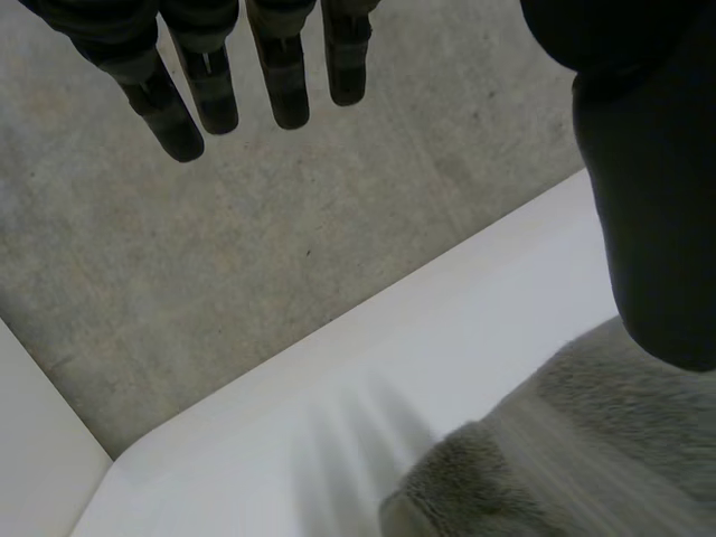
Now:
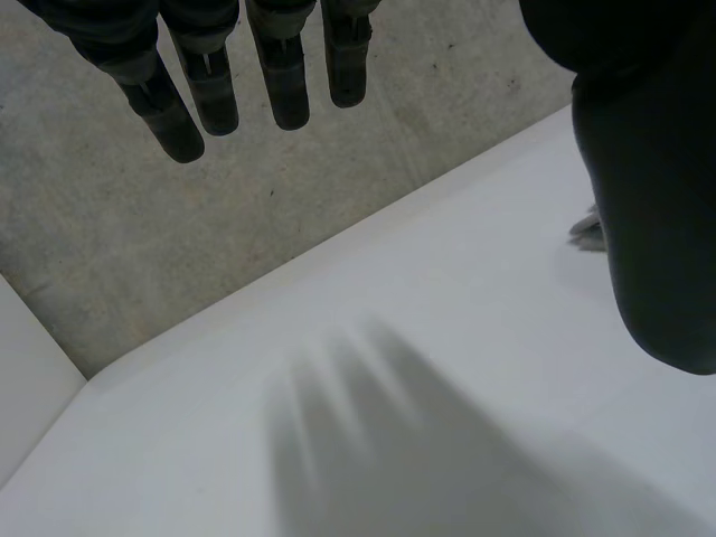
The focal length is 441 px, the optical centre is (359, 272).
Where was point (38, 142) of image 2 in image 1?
[67, 209]
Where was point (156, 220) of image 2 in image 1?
[187, 285]
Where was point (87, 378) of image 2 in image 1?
[113, 457]
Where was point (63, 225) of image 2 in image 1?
[90, 293]
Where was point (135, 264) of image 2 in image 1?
[165, 332]
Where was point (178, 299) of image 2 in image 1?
[209, 367]
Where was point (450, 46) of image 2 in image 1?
[491, 94]
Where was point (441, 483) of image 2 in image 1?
out of view
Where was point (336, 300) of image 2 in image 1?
[396, 388]
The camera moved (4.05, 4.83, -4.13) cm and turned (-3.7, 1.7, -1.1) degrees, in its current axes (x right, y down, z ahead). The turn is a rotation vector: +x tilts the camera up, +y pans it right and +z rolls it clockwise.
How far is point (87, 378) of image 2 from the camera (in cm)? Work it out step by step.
In image 1: (113, 457)
Lens distortion: small
Corrected for the turn = (113, 457) rotated by (3.7, -1.7, 1.1) degrees = (99, 422)
Parallax in y = 422 − 378 = 44 px
Pixels from centre = 422 − 272 = 150 px
Depth = (focal length × move down − pixels from centre × move ahead) / parallax = (441 × 4.83 − 150 × (-4.13)) / 44 = (2130.03 − (-619.5)) / 44 = 2749.53 / 44 = 62.5 cm
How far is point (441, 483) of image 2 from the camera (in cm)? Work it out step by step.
In image 1: out of view, so can't triangulate
Depth by eye ≈ 18.0 cm
